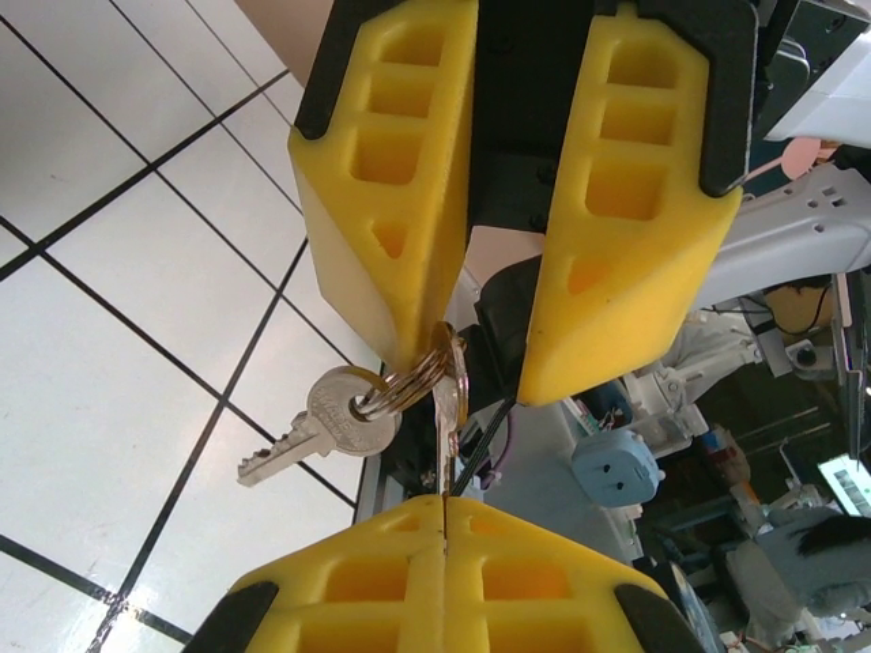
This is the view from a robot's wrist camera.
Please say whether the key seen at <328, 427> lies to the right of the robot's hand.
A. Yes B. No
B
